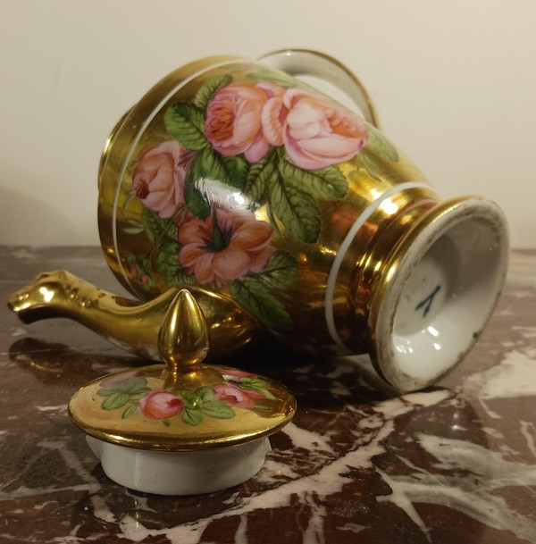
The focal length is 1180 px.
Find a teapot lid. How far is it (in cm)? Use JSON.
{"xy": [181, 395], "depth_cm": 39.8}
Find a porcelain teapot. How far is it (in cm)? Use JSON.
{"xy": [289, 221], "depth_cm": 46.4}
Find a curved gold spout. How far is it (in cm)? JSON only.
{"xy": [129, 313], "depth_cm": 50.1}
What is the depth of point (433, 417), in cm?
46.8
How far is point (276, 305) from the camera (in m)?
0.472
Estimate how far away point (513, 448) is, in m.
0.439
